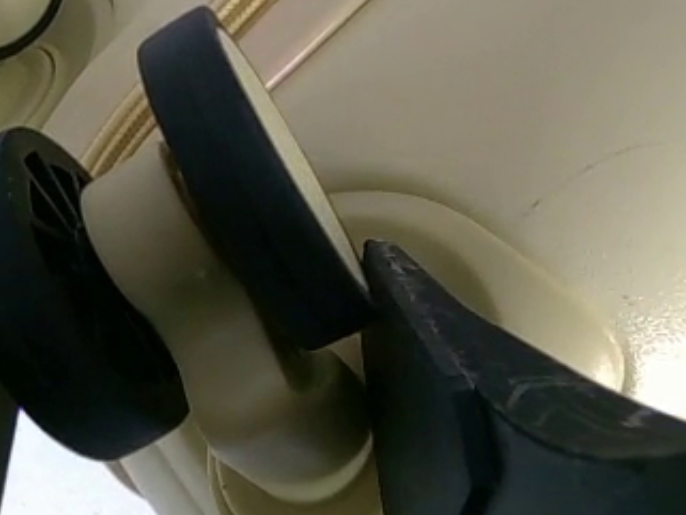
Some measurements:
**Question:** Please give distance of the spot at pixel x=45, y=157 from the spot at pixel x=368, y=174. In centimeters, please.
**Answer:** approx 8.9 cm

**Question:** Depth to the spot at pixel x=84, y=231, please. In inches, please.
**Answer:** It's about 4.6 in away.

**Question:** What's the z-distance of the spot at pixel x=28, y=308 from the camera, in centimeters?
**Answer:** That's 10.4 cm.

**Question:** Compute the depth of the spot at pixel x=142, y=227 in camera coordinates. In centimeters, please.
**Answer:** 11.3 cm.

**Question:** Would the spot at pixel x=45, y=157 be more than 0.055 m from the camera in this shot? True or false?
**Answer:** True.

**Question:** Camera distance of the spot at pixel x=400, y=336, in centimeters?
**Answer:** Looks like 10.7 cm.

